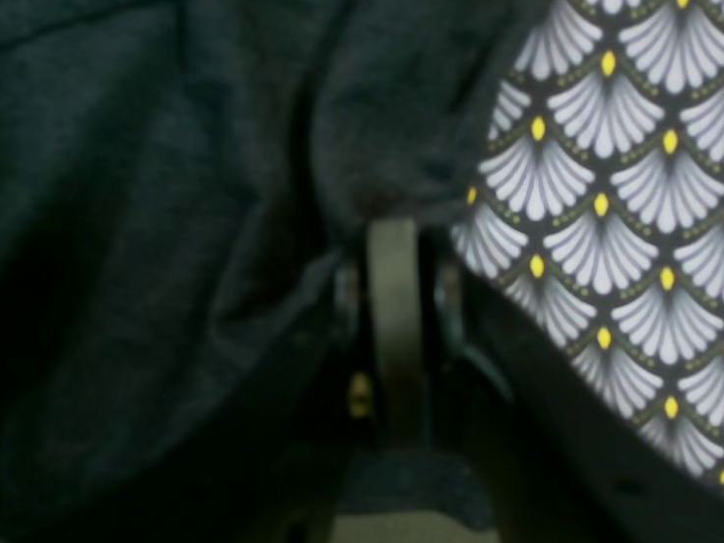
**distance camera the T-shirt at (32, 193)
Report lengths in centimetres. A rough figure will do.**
about 15 centimetres

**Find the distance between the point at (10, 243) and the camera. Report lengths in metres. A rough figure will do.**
about 0.15 metres

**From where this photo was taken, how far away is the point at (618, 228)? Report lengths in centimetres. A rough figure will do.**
about 15 centimetres

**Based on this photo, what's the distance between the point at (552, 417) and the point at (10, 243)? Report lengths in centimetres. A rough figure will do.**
about 15 centimetres

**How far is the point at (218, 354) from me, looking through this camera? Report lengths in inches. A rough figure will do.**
about 6 inches

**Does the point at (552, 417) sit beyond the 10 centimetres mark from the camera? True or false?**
false

